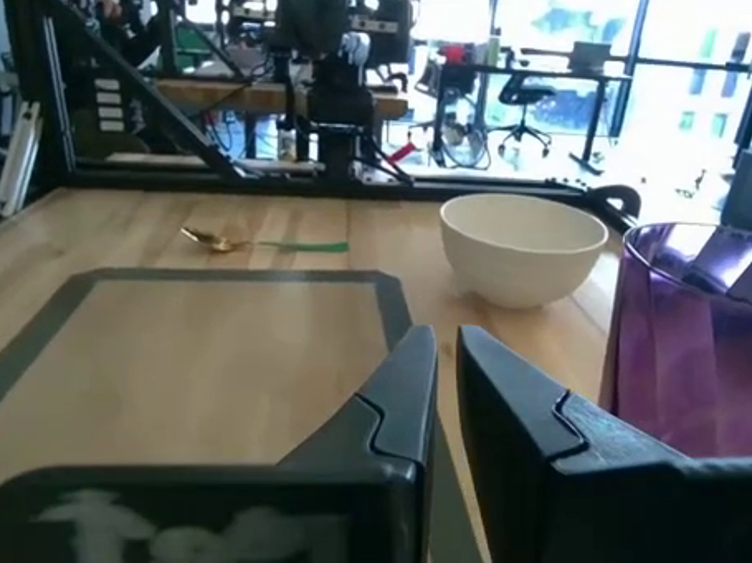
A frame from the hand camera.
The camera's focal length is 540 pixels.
(1) The purple cup closer than 20 cm to the fingertips? Answer yes or no.
Solution: yes
(2) Based on this wrist cam shot, is the white bowl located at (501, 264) left of where the TCP is now? Answer yes or no.
Solution: no
(3) How far does the hand need to go straight ahead to be even with the white bowl in centimeters?
Solution: 32.3 cm
